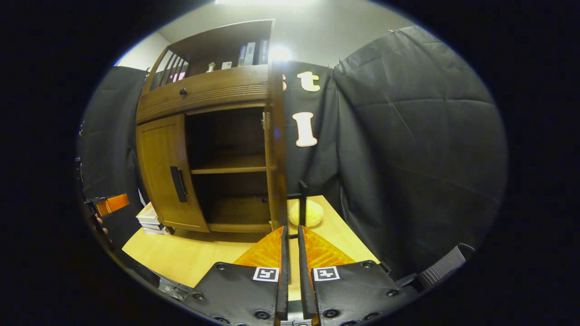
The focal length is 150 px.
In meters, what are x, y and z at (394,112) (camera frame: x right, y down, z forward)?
(0.568, -0.333, 0.595)

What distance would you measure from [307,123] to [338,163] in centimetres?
44.8

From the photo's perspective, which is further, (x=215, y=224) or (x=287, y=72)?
(x=287, y=72)

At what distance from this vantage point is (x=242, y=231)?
542mm

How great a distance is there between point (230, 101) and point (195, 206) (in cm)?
42.7

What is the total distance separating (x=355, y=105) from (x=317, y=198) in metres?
0.81

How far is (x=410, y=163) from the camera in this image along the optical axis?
1.859 ft

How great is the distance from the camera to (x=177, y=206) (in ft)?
1.38

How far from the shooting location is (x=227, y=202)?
2.523 ft

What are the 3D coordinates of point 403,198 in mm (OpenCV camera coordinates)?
(644, 206, 624)

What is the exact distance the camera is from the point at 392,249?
648 mm

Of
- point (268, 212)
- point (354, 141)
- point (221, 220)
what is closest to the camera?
point (221, 220)

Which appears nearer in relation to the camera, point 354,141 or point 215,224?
point 215,224

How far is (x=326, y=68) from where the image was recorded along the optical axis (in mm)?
1052

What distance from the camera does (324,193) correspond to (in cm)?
122.6

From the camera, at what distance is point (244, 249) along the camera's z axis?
520 mm

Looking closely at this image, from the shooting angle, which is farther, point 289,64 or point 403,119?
point 289,64

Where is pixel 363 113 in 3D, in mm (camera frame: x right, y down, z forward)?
(487, -400, 826)

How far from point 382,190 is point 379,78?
810mm

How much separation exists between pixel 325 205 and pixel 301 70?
1.27 metres

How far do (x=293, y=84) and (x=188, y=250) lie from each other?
1.44 m

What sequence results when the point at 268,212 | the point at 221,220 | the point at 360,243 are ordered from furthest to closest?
the point at 268,212
the point at 221,220
the point at 360,243

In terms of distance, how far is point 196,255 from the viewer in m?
0.40
